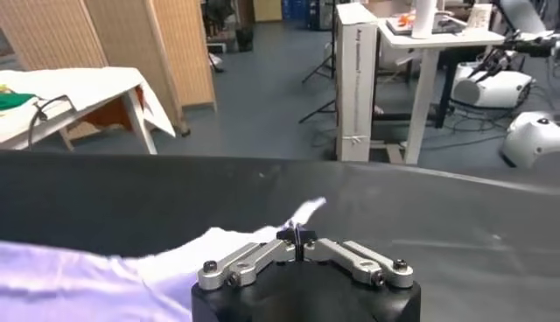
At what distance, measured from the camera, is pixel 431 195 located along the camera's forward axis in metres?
0.353

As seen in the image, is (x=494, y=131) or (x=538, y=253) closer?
(x=538, y=253)

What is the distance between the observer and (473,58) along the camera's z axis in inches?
103.37

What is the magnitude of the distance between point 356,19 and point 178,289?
3.257 ft

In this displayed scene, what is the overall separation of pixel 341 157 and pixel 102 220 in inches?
39.07

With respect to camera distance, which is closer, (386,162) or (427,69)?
(427,69)

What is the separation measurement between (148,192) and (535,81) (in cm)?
335.3

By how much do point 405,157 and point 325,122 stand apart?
1030mm

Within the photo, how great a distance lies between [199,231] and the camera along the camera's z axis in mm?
339

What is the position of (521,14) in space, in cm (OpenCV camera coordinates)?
(160.2, -100.6, 190.6)

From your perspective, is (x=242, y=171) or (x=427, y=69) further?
(x=427, y=69)

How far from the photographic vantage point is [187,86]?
2.516 metres

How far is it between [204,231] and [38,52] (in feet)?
7.765

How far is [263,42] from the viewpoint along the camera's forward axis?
5042mm

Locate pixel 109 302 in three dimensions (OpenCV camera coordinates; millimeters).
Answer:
(-162, 129, 269)

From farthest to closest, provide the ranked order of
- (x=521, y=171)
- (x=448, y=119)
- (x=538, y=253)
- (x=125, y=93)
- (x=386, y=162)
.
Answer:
(x=448, y=119), (x=386, y=162), (x=125, y=93), (x=521, y=171), (x=538, y=253)

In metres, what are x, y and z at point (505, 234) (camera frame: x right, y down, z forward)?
(0.232, 0.072, 0.296)

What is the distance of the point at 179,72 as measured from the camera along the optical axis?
2422 millimetres

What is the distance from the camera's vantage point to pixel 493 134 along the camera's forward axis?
6.226 feet

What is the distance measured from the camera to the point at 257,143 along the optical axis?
2.131m

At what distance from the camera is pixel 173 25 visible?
2155 mm

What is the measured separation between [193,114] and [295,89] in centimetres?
105.0

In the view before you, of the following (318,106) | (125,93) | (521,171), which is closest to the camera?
(521,171)
